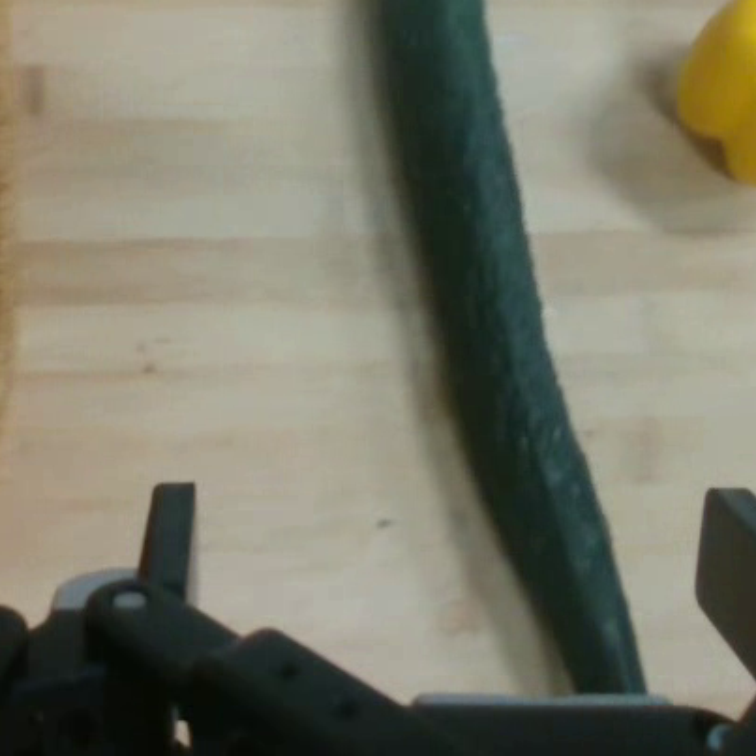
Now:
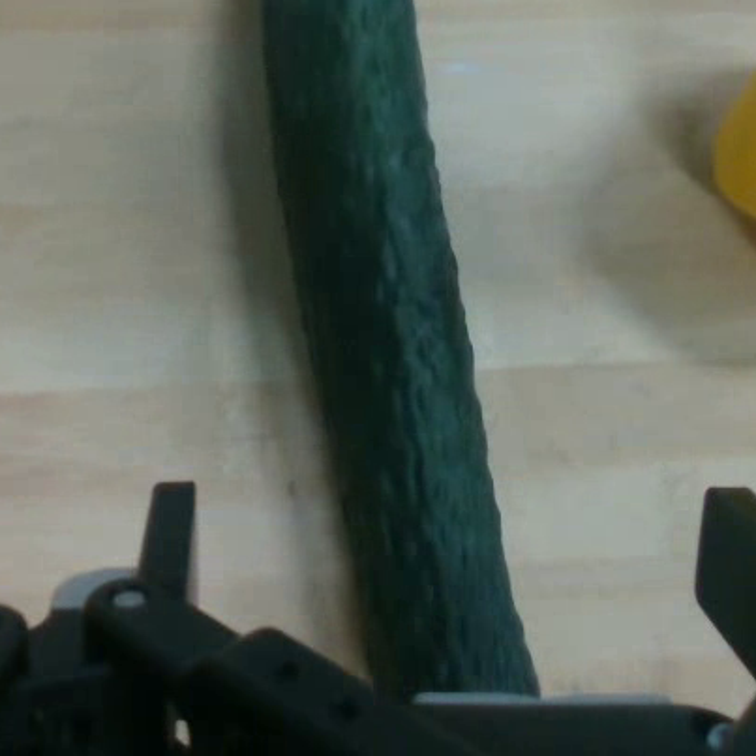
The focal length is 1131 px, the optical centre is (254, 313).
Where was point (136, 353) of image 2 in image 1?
[295, 215]
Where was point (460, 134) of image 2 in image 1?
[506, 80]
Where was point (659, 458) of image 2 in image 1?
[643, 292]
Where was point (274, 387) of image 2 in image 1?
[387, 239]
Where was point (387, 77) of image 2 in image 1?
[468, 29]
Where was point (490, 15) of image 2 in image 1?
[524, 5]
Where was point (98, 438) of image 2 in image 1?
[272, 267]
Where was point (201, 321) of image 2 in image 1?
[338, 196]
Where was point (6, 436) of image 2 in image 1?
[213, 264]
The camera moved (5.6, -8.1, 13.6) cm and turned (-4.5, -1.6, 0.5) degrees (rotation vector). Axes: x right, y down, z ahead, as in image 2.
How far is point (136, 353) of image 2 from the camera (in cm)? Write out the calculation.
In image 1: (295, 215)
Lens distortion: small
With the camera's turn undone = (295, 215) rotated by (4.5, 1.6, -0.5) degrees = (326, 124)
Shift in y = 124 - 353 = -229 px
Pixels from centre = 124 - 313 = -189 px
Depth = (focal length · move down - pixels from centre · move ahead) / shift = (1131 · (-8.1) - (-189) · 13.6) / (-229) = (-9161.1 - (-2570.4)) / (-229) = -6590.7 / (-229) = 28.8 cm
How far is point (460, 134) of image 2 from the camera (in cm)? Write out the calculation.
In image 1: (506, 80)
Lens distortion: small
With the camera's turn undone = (506, 80) rotated by (4.5, 1.6, -0.5) degrees = (542, -19)
Shift in y = -19 - 134 = -153 px
Pixels from centre = -19 - 313 = -332 px
Depth = (focal length · move down - pixels from centre · move ahead) / shift = (1131 · (-8.1) - (-332) · 13.6) / (-153) = (-9161.1 - (-4515.2)) / (-153) = -4645.9 / (-153) = 30.4 cm
